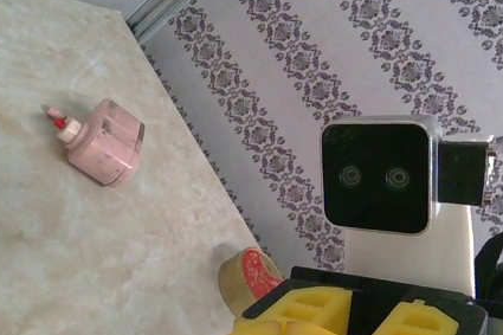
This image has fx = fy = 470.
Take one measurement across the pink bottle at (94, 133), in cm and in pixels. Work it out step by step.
Physical span ≈ 8.6 cm
Endpoints: (72, 164), (116, 104)
Apparent span = sqrt((116 - 72)^2 + (164 - 104)^2) = 74 px
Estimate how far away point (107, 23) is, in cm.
74.2
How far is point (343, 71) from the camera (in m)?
0.75
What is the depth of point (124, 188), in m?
0.56
